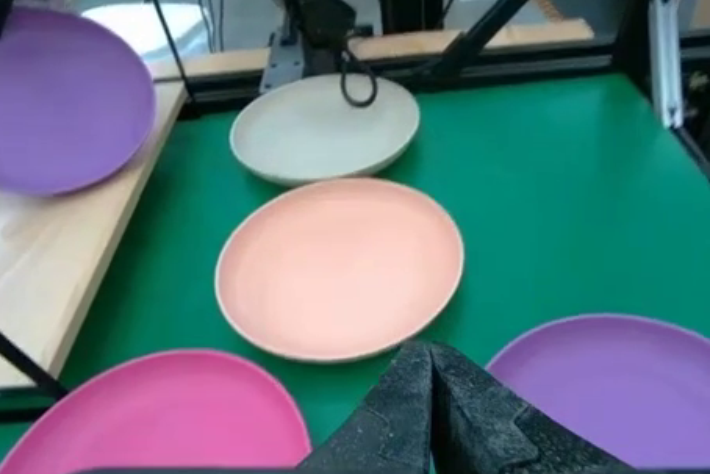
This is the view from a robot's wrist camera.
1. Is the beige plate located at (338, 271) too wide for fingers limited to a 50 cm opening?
Nope.
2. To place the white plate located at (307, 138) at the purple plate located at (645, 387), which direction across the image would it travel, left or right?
right
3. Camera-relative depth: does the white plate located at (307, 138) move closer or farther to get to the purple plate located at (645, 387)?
closer
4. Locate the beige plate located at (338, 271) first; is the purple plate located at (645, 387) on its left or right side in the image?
right
